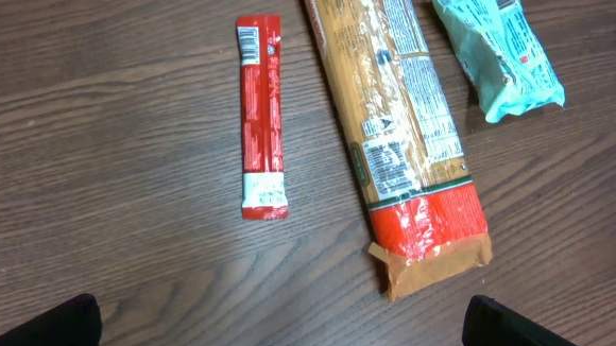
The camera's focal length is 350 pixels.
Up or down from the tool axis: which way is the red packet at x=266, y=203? down
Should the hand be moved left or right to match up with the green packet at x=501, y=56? right
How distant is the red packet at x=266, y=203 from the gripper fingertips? 157 mm
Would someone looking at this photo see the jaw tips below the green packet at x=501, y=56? yes
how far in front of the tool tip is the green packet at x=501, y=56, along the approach 214 mm
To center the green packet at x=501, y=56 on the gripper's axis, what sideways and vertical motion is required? 174 mm right, then 50 mm up
